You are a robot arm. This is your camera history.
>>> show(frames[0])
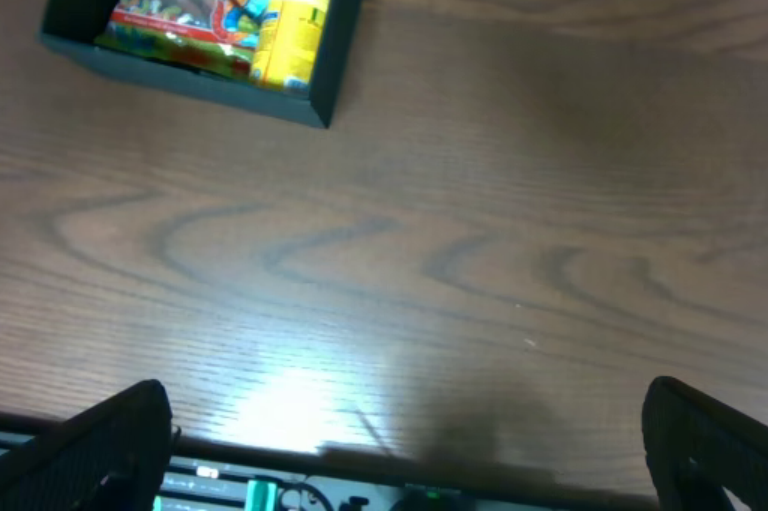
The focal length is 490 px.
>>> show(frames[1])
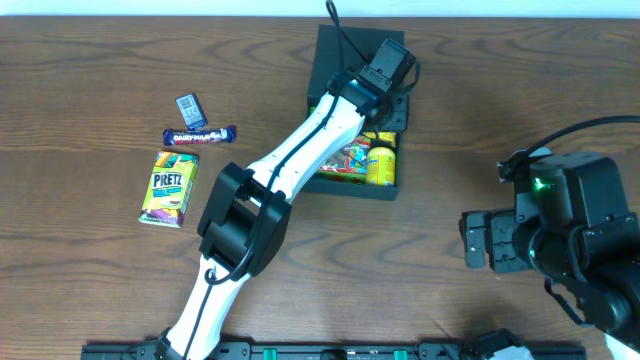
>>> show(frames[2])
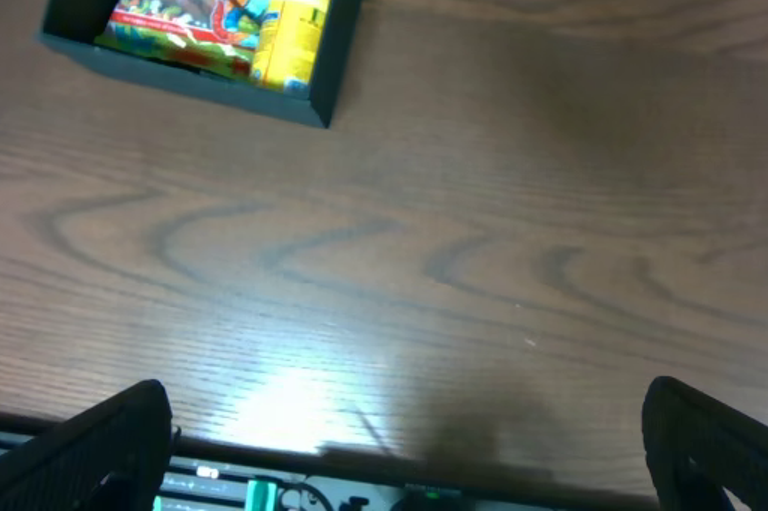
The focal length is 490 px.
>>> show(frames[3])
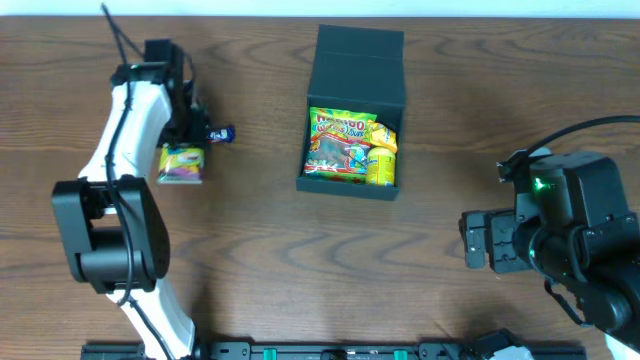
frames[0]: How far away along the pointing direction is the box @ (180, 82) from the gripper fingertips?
32.5 cm

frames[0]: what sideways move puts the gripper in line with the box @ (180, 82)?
left 17.4 cm

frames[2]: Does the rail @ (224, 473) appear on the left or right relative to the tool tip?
left

